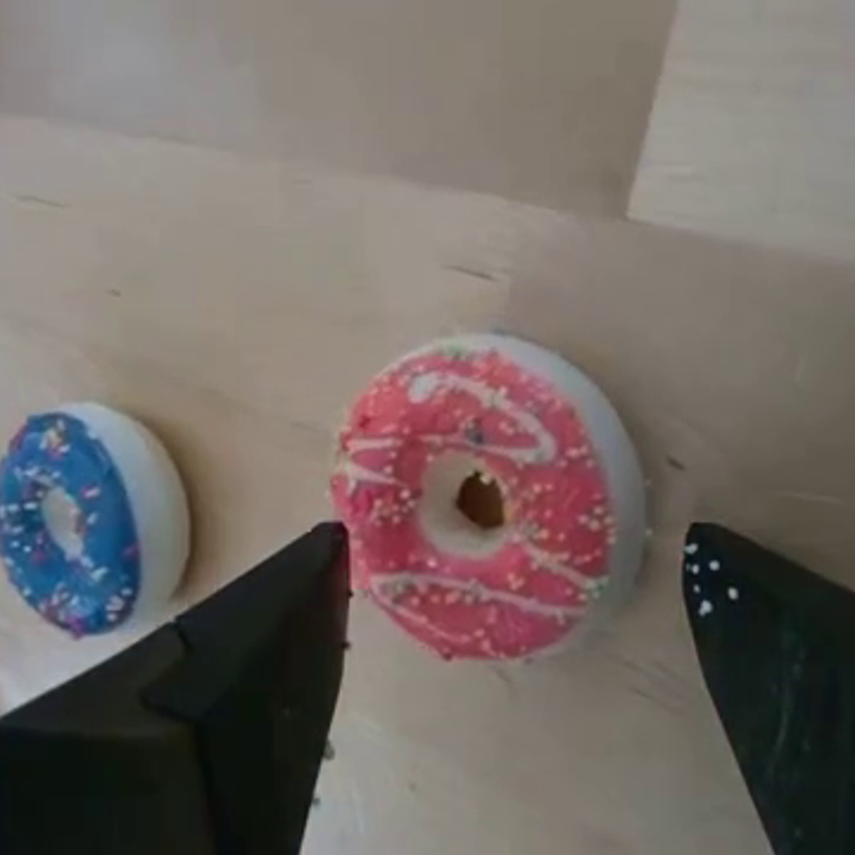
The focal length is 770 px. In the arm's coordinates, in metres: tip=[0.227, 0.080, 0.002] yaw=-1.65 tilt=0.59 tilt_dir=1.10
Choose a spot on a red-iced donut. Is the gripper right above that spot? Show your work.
Red-iced donut: at (483, 495)
Where the gripper would land: (533, 558)
Gap right in the picture ≈ -0.011 m
Gap up in the picture ≈ 0.007 m
Picture right, in the arm's axes = (cos(yaw), sin(yaw)) = (cos(-1.65), sin(-1.65)) = (-0.079, -0.997)
Picture up, in the arm's axes = (-sin(yaw), cos(yaw)) = (0.997, -0.079)
Move = gap right * picture right + gap up * picture up = -0.011 * (-0.079, -0.997) + 0.007 * (0.997, -0.079) = (0.008, 0.010) m
Goal = tip + move = (0.227, 0.080) + (0.008, 0.010) = (0.235, 0.090) m
Length of the move = sqrt(0.008^2 + 0.010^2) = 0.013 m
Lined up (within 0.02 m)? 0.013 < 0.02, so yes
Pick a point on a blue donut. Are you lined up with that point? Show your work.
Blue donut: at (84, 516)
Where the gripper would land: (533, 558)
Gap right in the picture ≈ -0.093 m
Gap up in the picture ≈ -0.005 m (measured parallel to the ground, though from here the point appears above the landing spot)
Picture right, in the arm's axes = (cos(yaw), sin(yaw)) = (cos(-1.65), sin(-1.65)) = (-0.079, -0.997)
Picture up, in the arm's axes = (-sin(yaw), cos(yaw)) = (0.997, -0.079)
Move = gap right * picture right + gap up * picture up = -0.093 * (-0.079, -0.997) + (-0.005) * (0.997, -0.079) = (0.002, 0.093) m
Goal = tip + move = (0.227, 0.080) + (0.002, 0.093) = (0.229, 0.173) m
Length of the move = sqrt(0.002^2 + 0.093^2) = 0.093 m
Lined up (within 0.02 m)? 0.093 >= 0.02, so no
